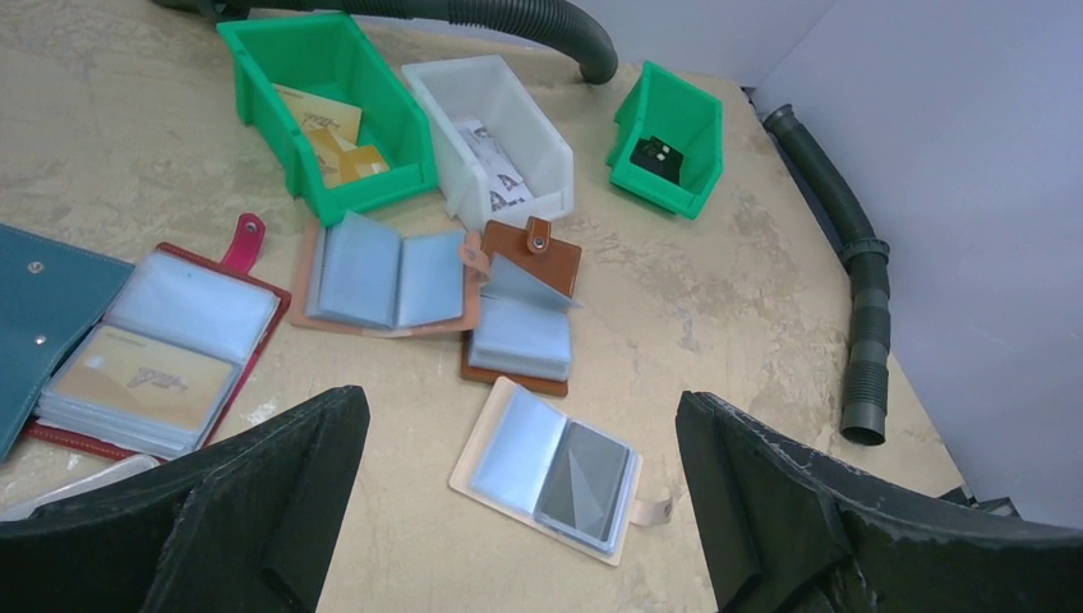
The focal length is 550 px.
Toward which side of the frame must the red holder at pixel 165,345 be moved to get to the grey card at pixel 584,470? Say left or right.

right

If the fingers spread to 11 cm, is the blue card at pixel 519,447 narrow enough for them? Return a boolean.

true

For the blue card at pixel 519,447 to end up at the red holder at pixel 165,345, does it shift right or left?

left

